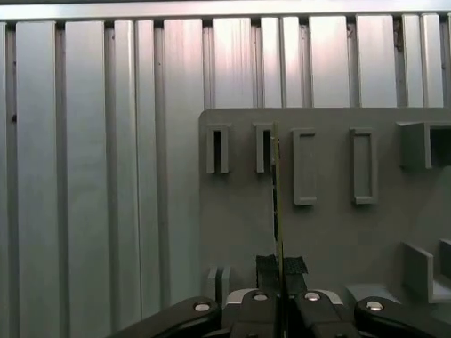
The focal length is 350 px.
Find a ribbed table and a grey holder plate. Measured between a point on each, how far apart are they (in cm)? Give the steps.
Ribbed table: at (80, 185), depth ≈ 28.0 cm
Grey holder plate: at (329, 238), depth ≈ 27.8 cm
Offset in the image plane ≈ 20.3 cm
Depth offset = 28.0 - 27.8 = 0.2 cm
Straight-line distance = √(offset in the image plane² + depth offset²) = √(20.3² + 0.2²) = 20.3 cm
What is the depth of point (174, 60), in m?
0.287
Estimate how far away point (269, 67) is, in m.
0.289
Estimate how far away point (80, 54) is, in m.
0.285
